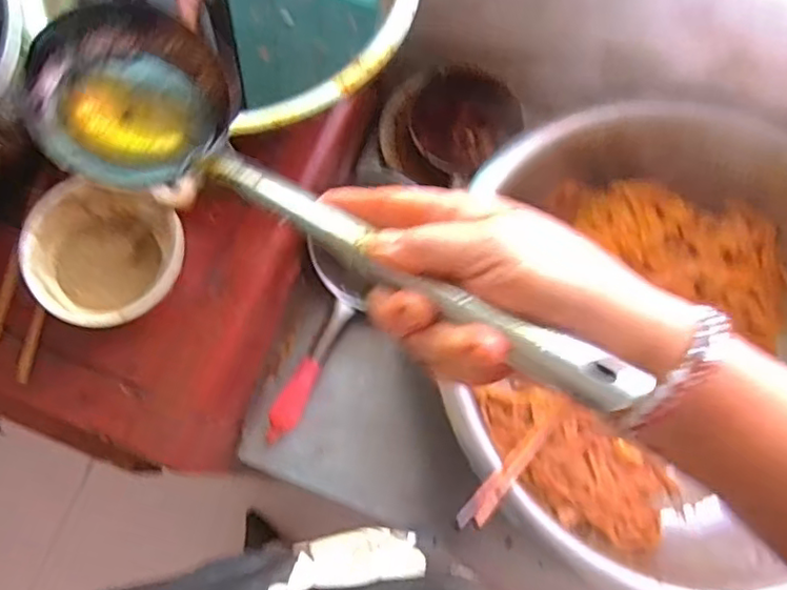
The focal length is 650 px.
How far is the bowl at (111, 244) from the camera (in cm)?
58.3
